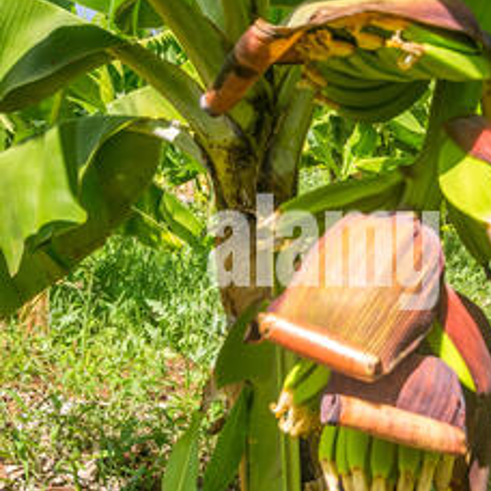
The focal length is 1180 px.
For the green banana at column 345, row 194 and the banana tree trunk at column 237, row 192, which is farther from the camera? The banana tree trunk.
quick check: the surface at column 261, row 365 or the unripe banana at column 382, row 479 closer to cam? The unripe banana at column 382, row 479.
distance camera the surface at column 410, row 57 1045 millimetres.
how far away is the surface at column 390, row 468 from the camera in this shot 1071 millimetres.
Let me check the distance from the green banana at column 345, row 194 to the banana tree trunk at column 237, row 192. 627 millimetres.
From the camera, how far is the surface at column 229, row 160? 1746 millimetres.
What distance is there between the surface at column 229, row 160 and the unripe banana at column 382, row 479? 788 millimetres.
